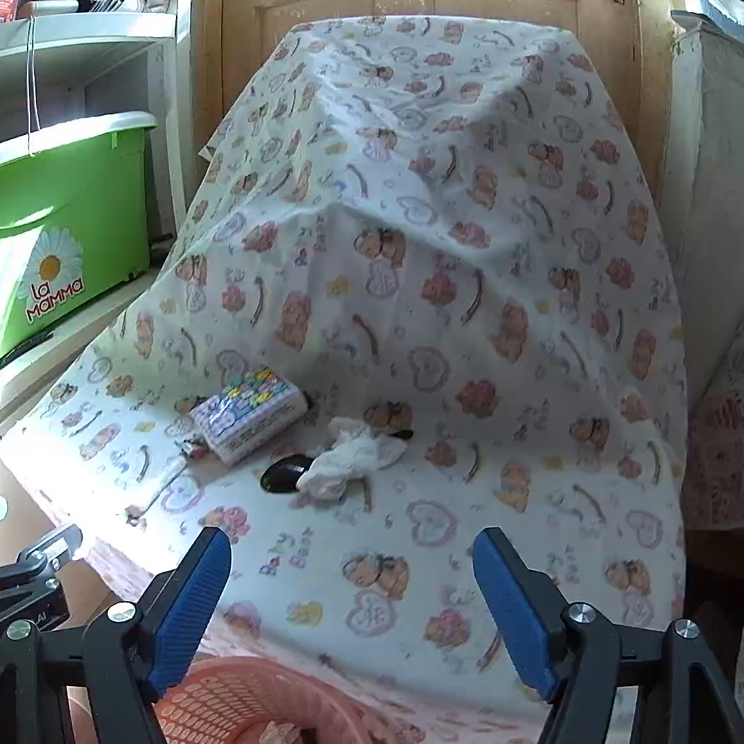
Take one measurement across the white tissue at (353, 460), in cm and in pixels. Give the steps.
Real span ≈ 5.7 cm
Edge pixels: (331, 500), (372, 428)
Span in the image = sqrt((372 - 331)^2 + (500 - 428)^2) = 83 px
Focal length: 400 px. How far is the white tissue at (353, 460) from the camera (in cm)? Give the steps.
Distance = focal length * real span / span in the image = 400 * 5.7 / 83 = 27.5 cm
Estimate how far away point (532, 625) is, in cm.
7.0
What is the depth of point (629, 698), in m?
0.129
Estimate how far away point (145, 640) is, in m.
0.064
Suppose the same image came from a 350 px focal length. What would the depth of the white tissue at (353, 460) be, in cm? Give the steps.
Distance = focal length * real span / span in the image = 350 * 5.7 / 83 = 24.0 cm
